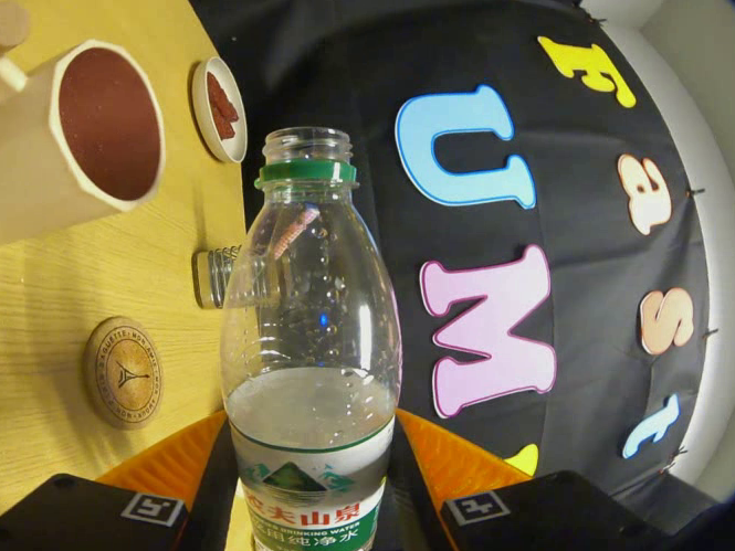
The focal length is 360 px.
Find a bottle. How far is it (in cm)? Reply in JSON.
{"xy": [310, 347], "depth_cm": 9.9}
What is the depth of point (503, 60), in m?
0.701
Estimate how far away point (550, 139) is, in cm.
67.0
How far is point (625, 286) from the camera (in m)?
0.627
